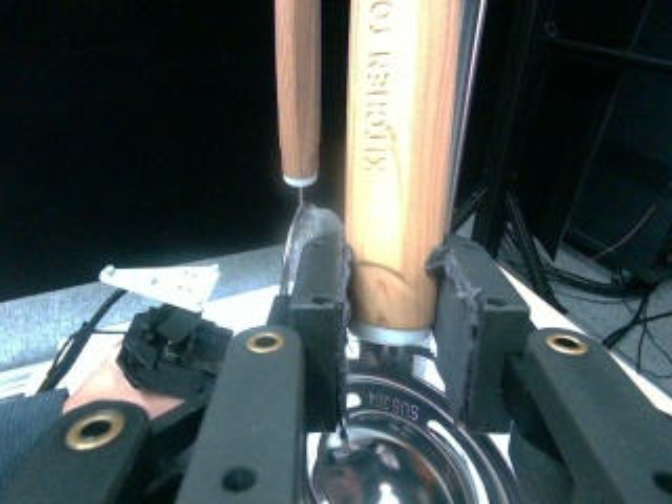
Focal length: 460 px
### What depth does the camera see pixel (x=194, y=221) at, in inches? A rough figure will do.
53 inches

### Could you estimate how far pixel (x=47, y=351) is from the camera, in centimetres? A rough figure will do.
130 centimetres

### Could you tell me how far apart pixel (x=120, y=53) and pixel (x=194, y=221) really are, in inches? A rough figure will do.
19 inches

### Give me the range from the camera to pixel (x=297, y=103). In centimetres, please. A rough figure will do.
18 centimetres

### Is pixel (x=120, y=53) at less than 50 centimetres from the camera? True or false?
false

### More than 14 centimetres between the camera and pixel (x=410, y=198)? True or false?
false

